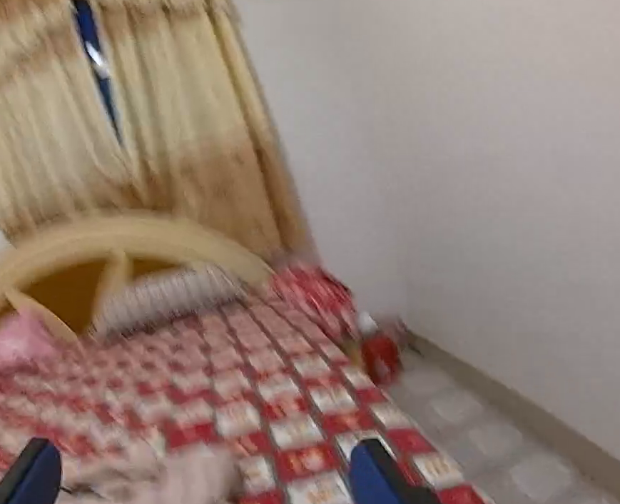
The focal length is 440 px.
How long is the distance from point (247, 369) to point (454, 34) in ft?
4.132

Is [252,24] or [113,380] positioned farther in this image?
[252,24]

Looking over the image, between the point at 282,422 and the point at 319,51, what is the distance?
1.887m

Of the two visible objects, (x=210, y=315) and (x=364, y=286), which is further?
(x=364, y=286)

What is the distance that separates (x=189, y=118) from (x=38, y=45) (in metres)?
0.873

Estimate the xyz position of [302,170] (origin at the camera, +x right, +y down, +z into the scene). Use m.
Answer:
(-0.027, -0.391, 2.091)

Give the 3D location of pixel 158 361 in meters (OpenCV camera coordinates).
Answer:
(-0.457, 0.330, 1.243)

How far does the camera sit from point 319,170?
6.925 feet

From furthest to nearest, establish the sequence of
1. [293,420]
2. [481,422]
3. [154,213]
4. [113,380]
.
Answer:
[154,213]
[481,422]
[113,380]
[293,420]

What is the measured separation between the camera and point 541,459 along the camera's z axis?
48.79 inches

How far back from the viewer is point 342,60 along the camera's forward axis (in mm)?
2060

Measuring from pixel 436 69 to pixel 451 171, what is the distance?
383mm

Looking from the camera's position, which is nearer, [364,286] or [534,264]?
[534,264]

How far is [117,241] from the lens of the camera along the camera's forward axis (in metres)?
1.824

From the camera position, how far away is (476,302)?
166.2 centimetres

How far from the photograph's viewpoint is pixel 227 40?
6.267 feet

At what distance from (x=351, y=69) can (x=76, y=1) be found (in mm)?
1412

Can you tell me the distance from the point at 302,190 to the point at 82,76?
1.175m

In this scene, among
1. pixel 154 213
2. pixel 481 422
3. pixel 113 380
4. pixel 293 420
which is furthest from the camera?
pixel 154 213

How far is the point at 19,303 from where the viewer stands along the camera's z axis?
172.6cm

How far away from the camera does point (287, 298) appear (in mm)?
1777

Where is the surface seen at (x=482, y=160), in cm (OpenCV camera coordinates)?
(60.6, -32.8, 142.1)

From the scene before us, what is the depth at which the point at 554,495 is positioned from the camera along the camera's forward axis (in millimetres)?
1058
